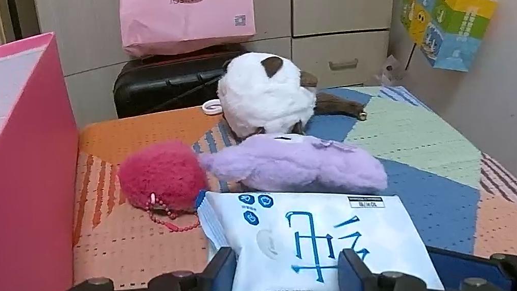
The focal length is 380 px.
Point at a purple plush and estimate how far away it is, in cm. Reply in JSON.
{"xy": [271, 163], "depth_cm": 23.2}
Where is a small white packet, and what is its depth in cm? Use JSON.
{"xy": [287, 239], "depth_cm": 17.3}
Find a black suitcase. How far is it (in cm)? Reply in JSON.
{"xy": [163, 82], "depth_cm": 81.2}
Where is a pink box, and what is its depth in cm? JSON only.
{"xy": [9, 262], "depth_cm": 12.2}
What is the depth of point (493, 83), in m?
0.772
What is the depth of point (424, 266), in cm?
17.9
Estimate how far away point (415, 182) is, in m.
0.288
